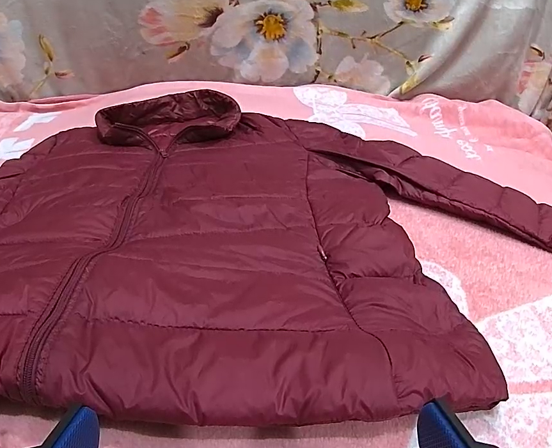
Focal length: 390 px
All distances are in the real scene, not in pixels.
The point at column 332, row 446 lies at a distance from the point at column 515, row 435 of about 121 mm.
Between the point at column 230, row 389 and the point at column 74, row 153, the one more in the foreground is the point at column 230, row 389.
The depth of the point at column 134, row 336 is 216 mm.
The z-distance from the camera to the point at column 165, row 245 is 314 mm.
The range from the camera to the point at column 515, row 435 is 188 mm.
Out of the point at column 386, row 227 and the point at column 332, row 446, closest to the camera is the point at column 332, row 446.
